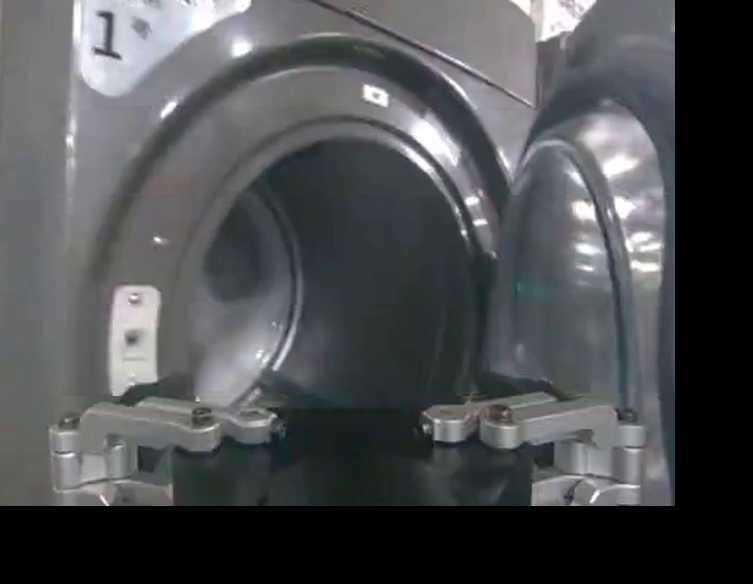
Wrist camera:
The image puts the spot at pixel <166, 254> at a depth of 34 centimeters.
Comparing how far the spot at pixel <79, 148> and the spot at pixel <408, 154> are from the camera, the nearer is the spot at pixel <79, 148>.
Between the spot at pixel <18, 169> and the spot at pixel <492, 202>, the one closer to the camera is the spot at pixel <18, 169>.
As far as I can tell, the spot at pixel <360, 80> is 46 centimeters from the camera.
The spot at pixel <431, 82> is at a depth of 52 centimeters.
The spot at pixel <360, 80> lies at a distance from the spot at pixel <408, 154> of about 11 centimeters.
